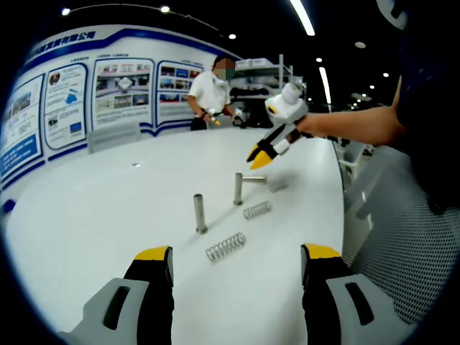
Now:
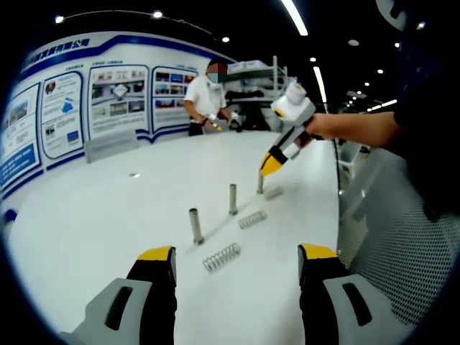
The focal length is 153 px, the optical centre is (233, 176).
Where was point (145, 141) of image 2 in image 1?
[148, 135]
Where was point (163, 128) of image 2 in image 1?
[167, 122]
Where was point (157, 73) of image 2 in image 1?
[163, 67]
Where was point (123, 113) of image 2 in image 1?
[127, 106]
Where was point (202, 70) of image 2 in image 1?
[208, 65]
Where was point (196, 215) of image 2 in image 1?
[201, 202]
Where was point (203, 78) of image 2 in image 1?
[209, 74]
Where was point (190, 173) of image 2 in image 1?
[193, 164]
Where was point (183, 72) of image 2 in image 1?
[189, 68]
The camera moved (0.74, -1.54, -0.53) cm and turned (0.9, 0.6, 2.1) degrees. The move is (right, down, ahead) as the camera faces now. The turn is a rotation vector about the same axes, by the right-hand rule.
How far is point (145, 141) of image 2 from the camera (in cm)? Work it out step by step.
Same point in image 1: (148, 135)
Lens distortion: too large to triangulate
Depth by eye ≈ 200.9 cm
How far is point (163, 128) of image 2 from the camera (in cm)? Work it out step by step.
Same point in image 1: (167, 122)
Lens distortion: too large to triangulate
Depth by eye ≈ 219.4 cm
